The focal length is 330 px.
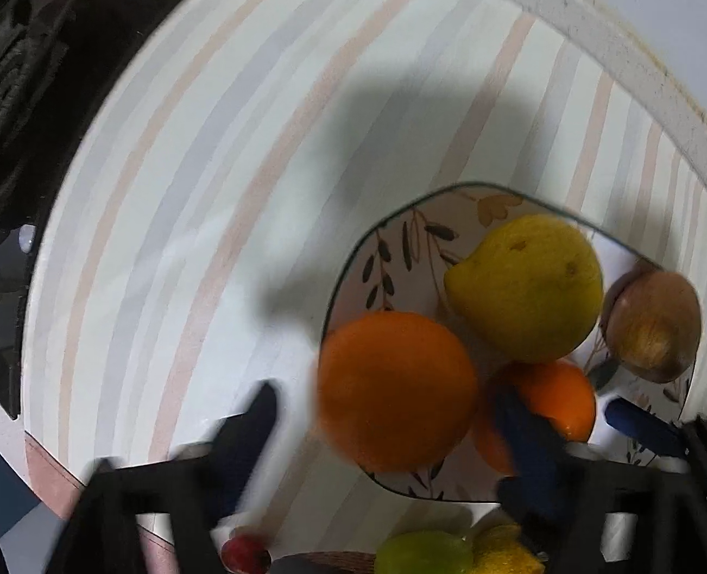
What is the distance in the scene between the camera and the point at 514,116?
0.160 metres

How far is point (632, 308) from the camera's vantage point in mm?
129

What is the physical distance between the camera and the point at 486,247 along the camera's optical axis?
0.376ft

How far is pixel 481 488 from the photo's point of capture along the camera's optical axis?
14.3 centimetres

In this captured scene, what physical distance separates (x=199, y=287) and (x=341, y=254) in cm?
7.4

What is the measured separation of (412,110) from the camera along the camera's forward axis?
0.157 m

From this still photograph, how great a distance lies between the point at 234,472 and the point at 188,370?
0.107 meters

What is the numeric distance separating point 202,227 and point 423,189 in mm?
113

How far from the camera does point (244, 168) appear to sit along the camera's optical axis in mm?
155

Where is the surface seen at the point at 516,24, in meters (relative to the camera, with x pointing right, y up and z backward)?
(0.107, 0.185, -0.157)

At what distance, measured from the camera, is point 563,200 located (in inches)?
6.42

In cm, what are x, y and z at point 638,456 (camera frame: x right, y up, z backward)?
(21.7, -13.3, -16.1)

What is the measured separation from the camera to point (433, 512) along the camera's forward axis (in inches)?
6.56

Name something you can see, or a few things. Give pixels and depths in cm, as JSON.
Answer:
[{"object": "orange", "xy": [398, 391], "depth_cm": 9.9}]

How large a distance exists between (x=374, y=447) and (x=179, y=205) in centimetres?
14.7
